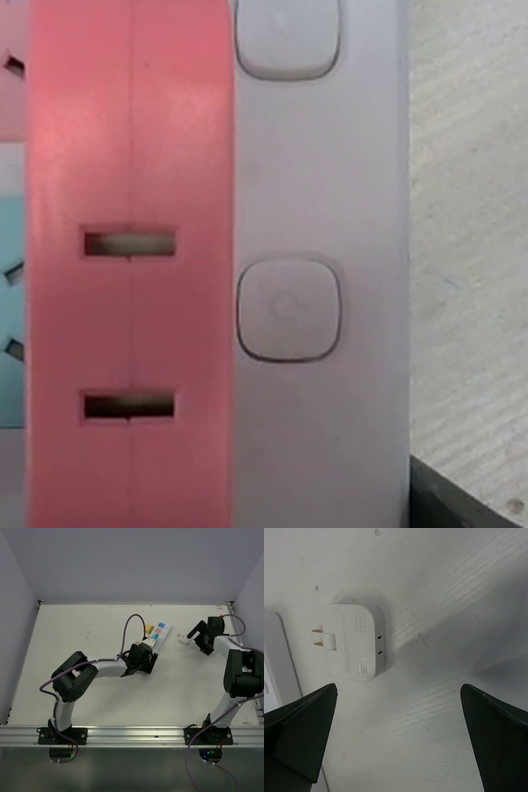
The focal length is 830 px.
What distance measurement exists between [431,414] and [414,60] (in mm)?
62

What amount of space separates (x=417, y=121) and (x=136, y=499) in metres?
0.088

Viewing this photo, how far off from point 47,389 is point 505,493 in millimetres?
92

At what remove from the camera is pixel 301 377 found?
0.114 metres

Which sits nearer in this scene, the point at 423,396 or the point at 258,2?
the point at 258,2

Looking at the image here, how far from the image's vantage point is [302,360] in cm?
11.4

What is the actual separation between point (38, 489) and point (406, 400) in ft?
0.178

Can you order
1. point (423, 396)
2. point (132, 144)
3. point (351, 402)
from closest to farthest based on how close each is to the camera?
point (132, 144) → point (351, 402) → point (423, 396)

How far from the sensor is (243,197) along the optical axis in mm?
116

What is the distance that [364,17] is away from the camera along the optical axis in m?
0.121

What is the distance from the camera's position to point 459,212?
147 mm

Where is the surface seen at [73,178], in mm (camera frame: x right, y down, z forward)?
(-21, -9, 88)

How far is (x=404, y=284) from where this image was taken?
118 mm

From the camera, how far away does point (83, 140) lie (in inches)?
3.49

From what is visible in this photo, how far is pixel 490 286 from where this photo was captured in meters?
0.146

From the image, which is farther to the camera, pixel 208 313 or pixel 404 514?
pixel 404 514

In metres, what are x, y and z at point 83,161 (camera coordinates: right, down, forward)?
(-0.019, -0.011, 0.088)

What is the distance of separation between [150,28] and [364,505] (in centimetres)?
6.9

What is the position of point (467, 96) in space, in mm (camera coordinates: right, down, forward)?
(35, -29, 148)

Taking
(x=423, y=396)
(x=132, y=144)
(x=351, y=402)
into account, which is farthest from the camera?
(x=423, y=396)

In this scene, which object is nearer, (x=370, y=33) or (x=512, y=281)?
(x=370, y=33)

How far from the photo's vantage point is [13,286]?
110 millimetres

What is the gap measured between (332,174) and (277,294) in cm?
1.9
